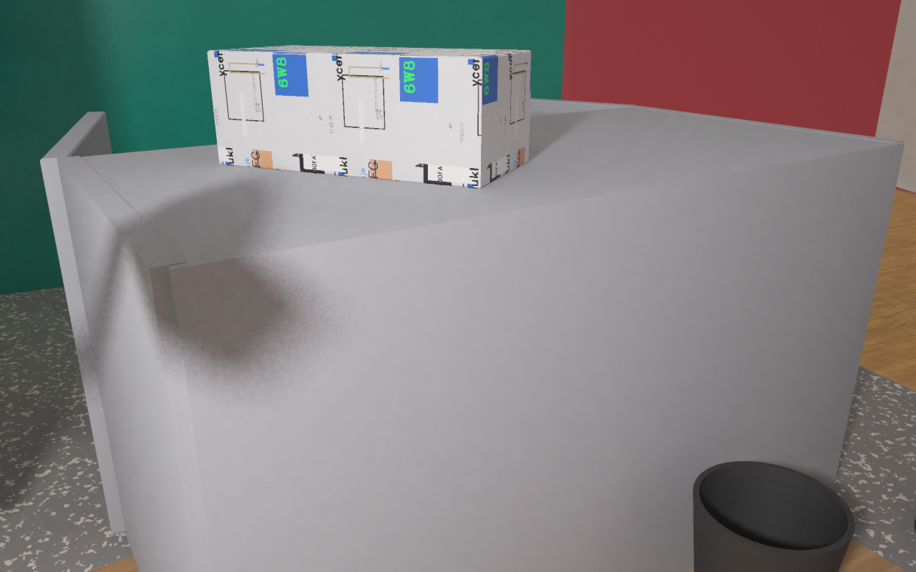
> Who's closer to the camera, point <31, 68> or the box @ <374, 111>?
box @ <374, 111>
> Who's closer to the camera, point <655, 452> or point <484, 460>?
point <484, 460>
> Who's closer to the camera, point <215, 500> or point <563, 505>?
point <215, 500>
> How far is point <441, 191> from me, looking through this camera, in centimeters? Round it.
33
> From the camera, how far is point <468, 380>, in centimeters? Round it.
31
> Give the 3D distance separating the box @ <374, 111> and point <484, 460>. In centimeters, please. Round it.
17
